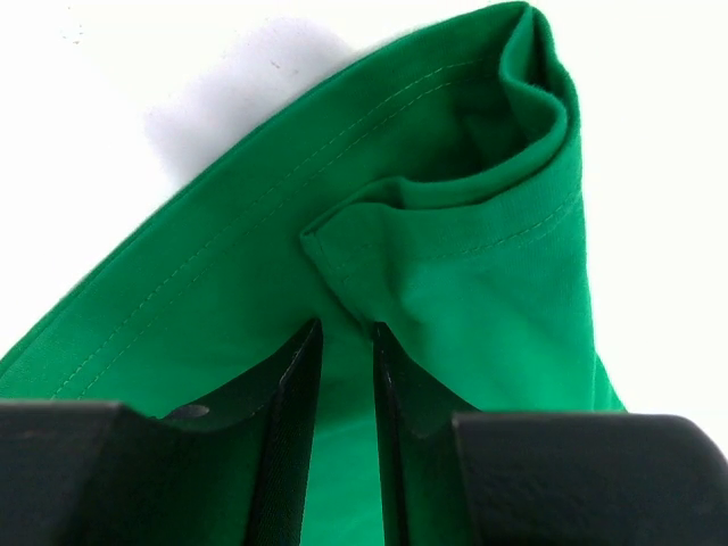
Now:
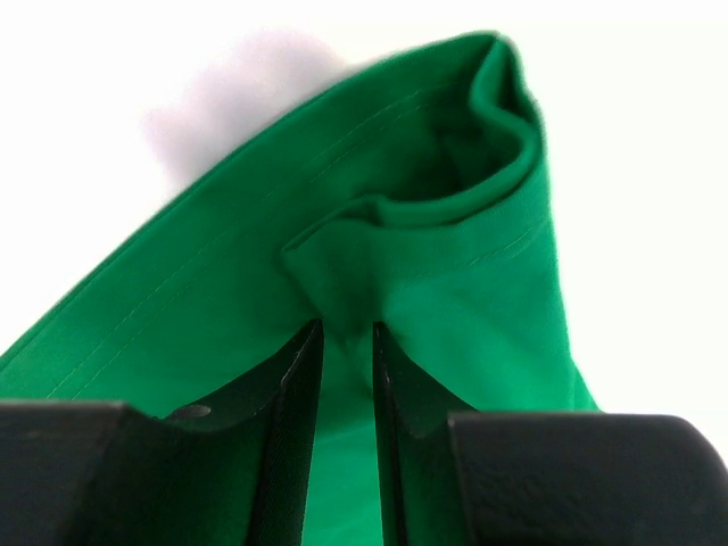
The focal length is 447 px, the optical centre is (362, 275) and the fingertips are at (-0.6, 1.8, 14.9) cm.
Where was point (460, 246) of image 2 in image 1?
[485, 226]
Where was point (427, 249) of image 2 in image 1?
[450, 230]
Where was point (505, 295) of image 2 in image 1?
[531, 279]
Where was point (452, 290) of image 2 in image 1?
[474, 274]
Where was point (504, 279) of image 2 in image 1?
[531, 263]
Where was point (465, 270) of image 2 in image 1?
[490, 252]
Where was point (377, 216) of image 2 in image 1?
[397, 198]
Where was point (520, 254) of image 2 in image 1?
[547, 235]
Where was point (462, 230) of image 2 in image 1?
[488, 209]
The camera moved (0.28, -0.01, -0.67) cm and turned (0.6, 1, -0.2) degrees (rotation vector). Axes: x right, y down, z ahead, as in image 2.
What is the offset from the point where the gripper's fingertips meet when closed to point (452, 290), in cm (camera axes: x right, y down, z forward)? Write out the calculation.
Match in image 1: (474, 274)
Lens distortion: small
Without the rotation = (474, 274) rotated by (-0.6, -1, 0.2) degrees = (466, 279)
Parallax in x = 466 - 452 = 14 px
Pixels from centre = 466 - 362 = 104 px
Depth = (focal length * move right - pixels from centre * move ahead) / parallax = (447 * 0.28 - 104 * (-0.67)) / 14 = (125.16 - (-69.68)) / 14 = 194.84 / 14 = 13.9 cm
Right of the camera = (x - centre x) * depth / focal length = (452 - 362) * 13.9 / 447 = 2.8 cm
Down from the camera = (y - centre y) * depth / focal length = (290 - 275) * 13.9 / 447 = 0.5 cm
From the fingertips = (right, down, depth) - fingertips = (2.8, 0.5, 13.9) - (-0.6, 1.8, 14.9) = (3.4, -1.3, -1.0) cm
Would closing now pinch that exact spot? maybe
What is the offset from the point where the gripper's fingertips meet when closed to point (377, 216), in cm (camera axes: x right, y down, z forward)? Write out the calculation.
Match in image 1: (397, 198)
Lens distortion: too large to triangulate
Estimated depth ~ 13.1 cm
Right of the camera = (x - centre x) * depth / focal length = (377 - 362) * 13.1 / 447 = 0.4 cm
Down from the camera = (y - centre y) * depth / focal length = (216 - 275) * 13.1 / 447 = -1.7 cm
From the fingertips = (right, down, depth) - fingertips = (0.4, -1.7, 13.1) - (-0.6, 1.8, 14.9) = (1.0, -3.5, -1.8) cm
Would closing now pinch that exact spot? no
